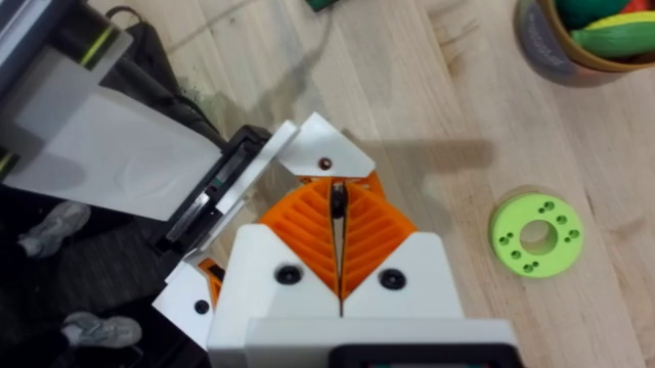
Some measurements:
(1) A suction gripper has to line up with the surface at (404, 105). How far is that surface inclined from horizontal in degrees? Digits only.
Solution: 0
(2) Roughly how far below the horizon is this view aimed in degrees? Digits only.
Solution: 81
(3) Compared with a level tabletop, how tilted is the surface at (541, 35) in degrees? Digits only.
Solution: 85
